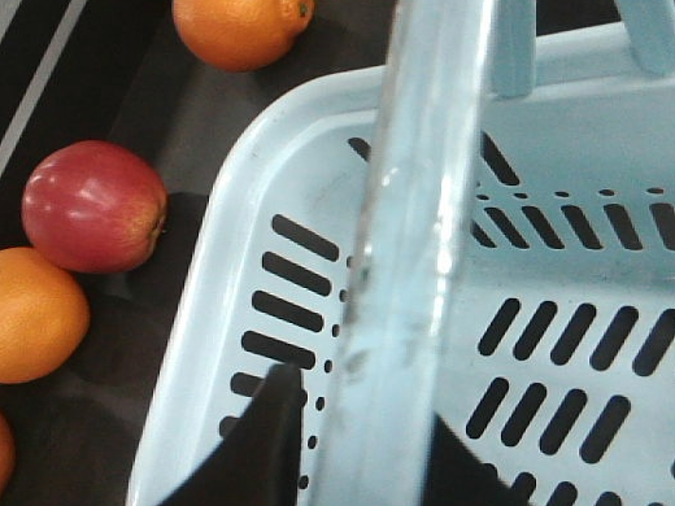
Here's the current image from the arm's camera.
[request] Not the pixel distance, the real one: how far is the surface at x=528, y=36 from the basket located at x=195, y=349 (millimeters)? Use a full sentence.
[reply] A string stretched from the surface at x=528, y=36 to the basket located at x=195, y=349 would measure 150 mm.
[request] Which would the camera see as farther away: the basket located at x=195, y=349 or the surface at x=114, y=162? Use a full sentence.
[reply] Seen from the camera, of the basket located at x=195, y=349 and the surface at x=114, y=162 the further one is the surface at x=114, y=162.
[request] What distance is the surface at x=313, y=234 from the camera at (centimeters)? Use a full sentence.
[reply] The z-distance from the camera to the surface at x=313, y=234 is 27.4 cm.
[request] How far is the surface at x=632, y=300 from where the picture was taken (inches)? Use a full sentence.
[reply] The surface at x=632, y=300 lies at roughly 11.5 in from the camera.
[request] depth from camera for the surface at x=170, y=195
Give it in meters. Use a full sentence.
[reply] The surface at x=170, y=195 has a depth from the camera of 0.494 m.
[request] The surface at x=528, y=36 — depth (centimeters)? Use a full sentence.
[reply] Seen from the camera, the surface at x=528, y=36 lies at a depth of 18.1 cm.
